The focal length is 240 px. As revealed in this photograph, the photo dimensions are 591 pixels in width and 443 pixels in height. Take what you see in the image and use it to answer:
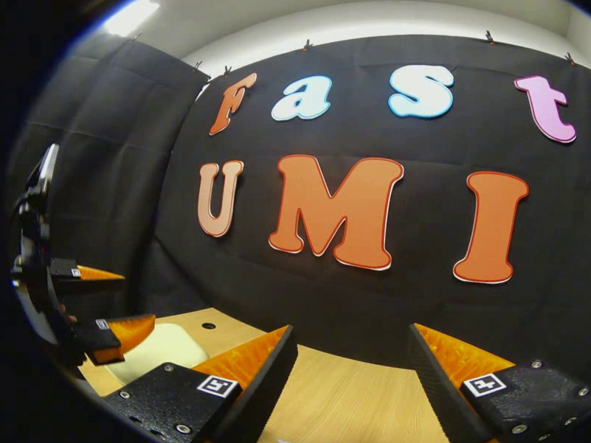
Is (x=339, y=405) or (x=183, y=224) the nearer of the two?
(x=339, y=405)

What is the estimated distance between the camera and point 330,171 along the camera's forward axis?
0.586 meters

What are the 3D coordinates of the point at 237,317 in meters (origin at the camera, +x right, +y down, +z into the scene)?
(-0.228, 0.384, 0.809)

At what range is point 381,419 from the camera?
1.103 ft

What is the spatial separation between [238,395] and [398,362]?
0.633 m

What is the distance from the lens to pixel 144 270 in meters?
0.897

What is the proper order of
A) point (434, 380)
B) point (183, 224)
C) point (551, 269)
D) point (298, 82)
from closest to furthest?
point (434, 380) < point (551, 269) < point (298, 82) < point (183, 224)

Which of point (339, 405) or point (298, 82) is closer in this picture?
point (339, 405)

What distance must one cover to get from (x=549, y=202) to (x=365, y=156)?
0.462m

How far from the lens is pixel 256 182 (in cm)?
72.7

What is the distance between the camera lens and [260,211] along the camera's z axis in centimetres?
70.9

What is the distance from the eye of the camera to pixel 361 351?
55.5 cm

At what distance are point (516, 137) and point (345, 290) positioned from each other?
603 mm

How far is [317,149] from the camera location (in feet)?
2.029

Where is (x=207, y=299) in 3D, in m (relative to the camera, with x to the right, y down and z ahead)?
(-0.363, 0.336, 0.879)

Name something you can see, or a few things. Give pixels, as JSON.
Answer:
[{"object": "suitcase", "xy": [167, 345]}]

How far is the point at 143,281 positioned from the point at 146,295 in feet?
0.243

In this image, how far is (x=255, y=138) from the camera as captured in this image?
2.483ft
